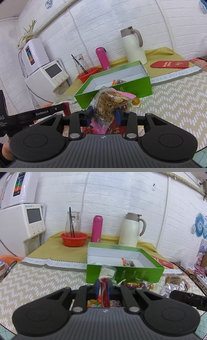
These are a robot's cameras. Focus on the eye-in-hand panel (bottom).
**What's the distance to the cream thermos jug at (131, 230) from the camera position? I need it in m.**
Estimated at 0.581 m.

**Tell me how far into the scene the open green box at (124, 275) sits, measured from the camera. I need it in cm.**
Close to 28.8 cm.

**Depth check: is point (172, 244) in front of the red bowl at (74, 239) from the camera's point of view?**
No.

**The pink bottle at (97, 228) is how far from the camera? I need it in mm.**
584 mm from the camera.

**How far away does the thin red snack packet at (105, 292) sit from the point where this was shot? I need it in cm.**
Around 12.4 cm.

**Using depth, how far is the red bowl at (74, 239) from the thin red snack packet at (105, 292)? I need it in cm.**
About 43.1 cm, straight-line.

